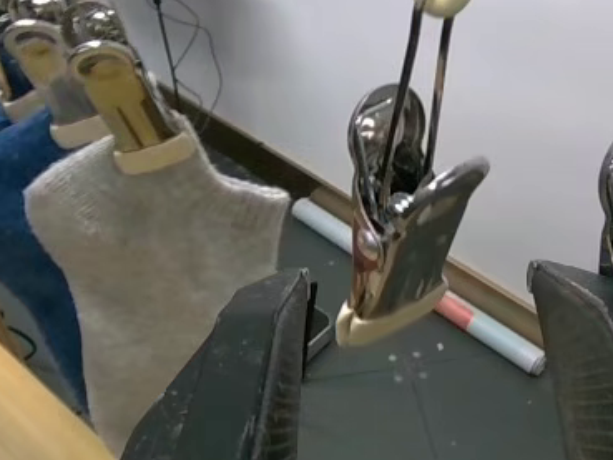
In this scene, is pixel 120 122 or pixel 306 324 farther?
pixel 120 122

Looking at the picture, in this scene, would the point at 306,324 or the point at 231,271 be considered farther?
the point at 231,271

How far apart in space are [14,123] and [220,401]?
219 millimetres

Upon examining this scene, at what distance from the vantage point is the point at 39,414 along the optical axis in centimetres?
34.9

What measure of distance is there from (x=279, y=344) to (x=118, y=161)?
13.2cm

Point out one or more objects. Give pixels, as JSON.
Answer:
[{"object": "empty silver clip", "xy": [392, 238]}]

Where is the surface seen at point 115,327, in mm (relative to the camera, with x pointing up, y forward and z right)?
(-34, 236, -66)

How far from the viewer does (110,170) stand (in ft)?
0.658

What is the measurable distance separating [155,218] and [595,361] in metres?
0.162

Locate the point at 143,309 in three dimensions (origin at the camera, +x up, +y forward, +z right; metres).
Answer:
(-0.028, 0.234, -0.056)

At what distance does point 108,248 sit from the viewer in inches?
8.43

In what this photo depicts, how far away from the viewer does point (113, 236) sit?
21.2cm

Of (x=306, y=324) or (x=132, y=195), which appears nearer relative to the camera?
(x=306, y=324)

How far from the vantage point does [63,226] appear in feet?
0.673

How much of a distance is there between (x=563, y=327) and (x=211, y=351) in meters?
0.048

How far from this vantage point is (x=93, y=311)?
230mm

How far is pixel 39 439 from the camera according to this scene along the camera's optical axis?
13.40 inches

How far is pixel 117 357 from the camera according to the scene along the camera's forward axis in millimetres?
242
